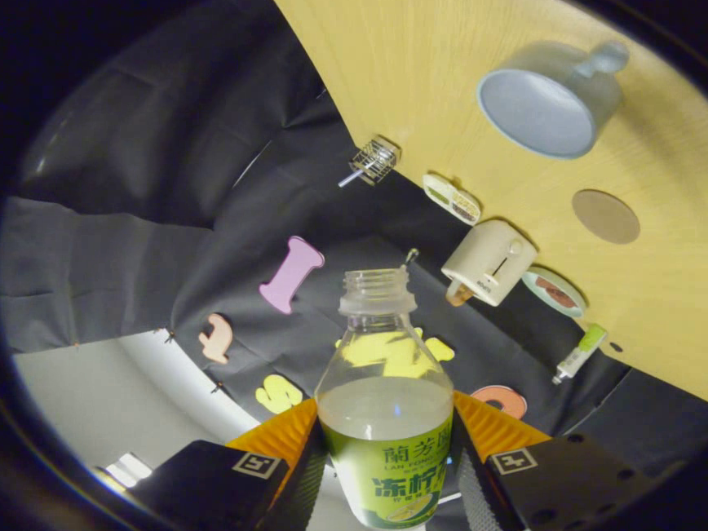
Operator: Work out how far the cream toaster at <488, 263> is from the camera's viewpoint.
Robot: 0.473 m
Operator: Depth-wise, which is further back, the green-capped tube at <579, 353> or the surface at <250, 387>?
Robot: the surface at <250, 387>
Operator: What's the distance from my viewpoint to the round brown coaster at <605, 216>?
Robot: 0.205 m
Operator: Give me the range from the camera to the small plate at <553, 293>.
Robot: 0.504 m
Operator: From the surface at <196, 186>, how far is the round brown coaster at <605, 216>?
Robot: 1.081 m
